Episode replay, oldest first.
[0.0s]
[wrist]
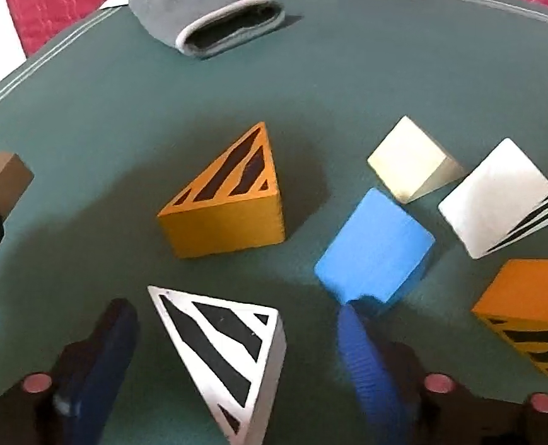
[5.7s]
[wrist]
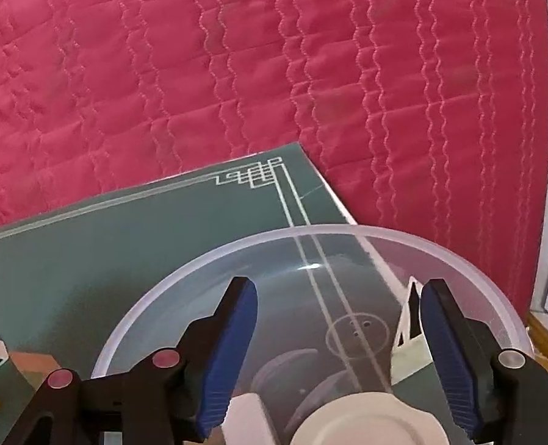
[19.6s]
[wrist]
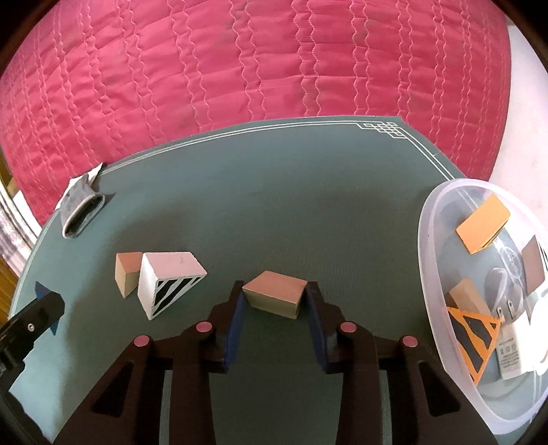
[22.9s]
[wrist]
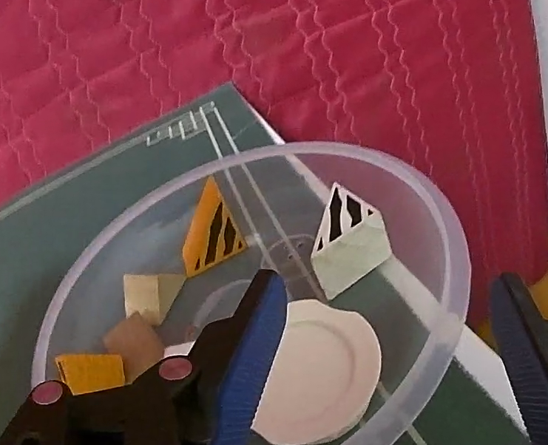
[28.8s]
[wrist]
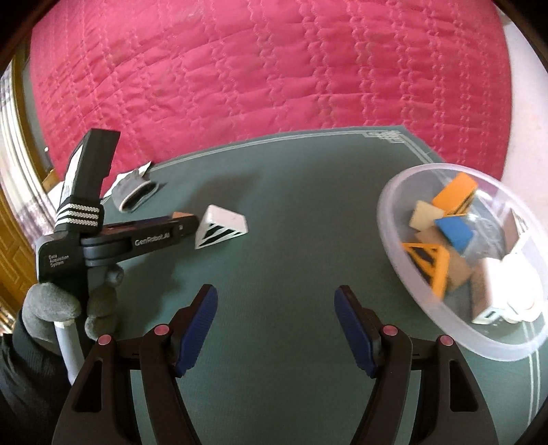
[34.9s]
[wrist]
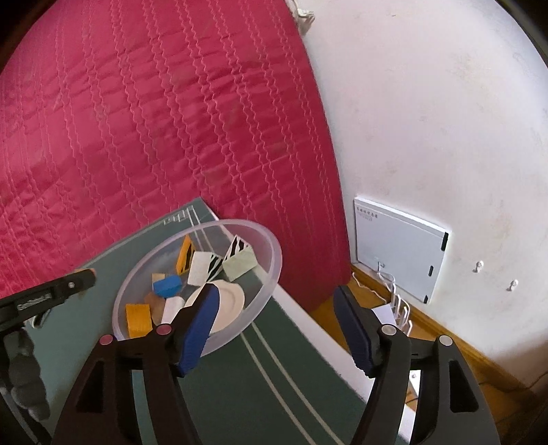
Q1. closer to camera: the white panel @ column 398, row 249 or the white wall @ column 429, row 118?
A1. the white wall

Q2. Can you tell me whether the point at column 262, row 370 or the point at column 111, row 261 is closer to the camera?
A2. the point at column 262, row 370

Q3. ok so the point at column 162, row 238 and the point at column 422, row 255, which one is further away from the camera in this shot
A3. the point at column 422, row 255

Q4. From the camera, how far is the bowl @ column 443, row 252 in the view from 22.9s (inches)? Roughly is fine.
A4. 7 inches

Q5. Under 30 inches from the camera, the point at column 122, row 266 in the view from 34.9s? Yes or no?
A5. yes

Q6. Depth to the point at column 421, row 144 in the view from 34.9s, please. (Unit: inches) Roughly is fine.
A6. 18 inches

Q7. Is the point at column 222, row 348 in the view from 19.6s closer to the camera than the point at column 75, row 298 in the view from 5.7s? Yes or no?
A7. yes

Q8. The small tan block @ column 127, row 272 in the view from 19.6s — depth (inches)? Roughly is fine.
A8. 5 inches

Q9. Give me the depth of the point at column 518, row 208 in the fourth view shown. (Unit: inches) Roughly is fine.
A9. 31 inches

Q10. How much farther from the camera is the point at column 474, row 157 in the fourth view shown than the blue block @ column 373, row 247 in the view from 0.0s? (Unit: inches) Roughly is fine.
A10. 23 inches

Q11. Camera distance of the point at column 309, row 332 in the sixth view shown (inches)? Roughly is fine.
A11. 6 inches

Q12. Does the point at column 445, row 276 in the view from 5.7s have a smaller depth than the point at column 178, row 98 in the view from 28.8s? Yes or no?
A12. yes

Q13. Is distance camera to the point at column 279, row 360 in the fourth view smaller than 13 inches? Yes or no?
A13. yes

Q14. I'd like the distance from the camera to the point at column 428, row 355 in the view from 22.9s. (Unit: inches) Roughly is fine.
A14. 5 inches

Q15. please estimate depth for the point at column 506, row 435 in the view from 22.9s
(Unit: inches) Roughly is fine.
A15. 5 inches

